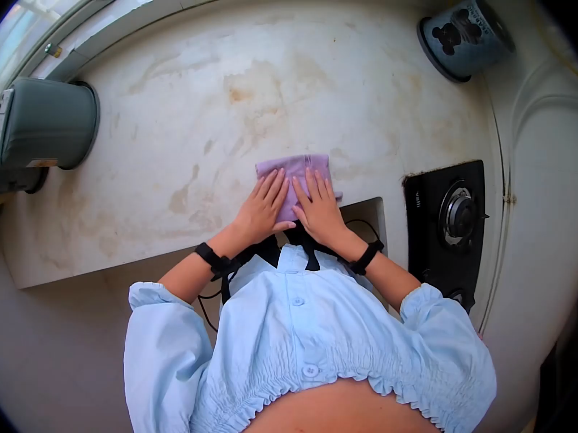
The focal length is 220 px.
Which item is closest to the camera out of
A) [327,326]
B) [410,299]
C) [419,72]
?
[327,326]

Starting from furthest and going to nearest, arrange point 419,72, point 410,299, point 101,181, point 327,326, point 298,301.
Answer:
point 419,72 > point 101,181 > point 410,299 > point 298,301 > point 327,326

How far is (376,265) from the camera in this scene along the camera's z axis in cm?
38.1

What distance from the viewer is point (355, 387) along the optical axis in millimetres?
152

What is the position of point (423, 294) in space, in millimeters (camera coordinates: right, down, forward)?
(223, 129, 301)

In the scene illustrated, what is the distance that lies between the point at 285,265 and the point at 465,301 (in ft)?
2.760

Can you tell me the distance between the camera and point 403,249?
55.1 centimetres

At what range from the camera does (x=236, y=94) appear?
42.5 cm

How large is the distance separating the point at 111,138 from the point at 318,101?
0.511 meters

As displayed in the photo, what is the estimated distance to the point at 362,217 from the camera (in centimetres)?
68.2

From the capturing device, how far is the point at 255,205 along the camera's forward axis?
0.437 meters

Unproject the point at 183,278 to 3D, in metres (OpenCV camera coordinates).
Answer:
(-0.167, 0.099, 0.315)

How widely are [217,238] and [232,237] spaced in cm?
2.7

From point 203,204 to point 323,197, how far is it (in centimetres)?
25.9

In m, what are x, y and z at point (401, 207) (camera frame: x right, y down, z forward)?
(0.295, -0.023, 0.529)

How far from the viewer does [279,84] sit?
43.4 centimetres

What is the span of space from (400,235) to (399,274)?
0.206 metres

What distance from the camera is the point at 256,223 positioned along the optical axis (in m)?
0.408

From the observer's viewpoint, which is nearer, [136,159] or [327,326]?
[327,326]

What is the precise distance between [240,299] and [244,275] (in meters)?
0.176

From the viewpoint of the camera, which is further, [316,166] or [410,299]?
[316,166]

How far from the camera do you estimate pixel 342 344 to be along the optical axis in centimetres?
20.0
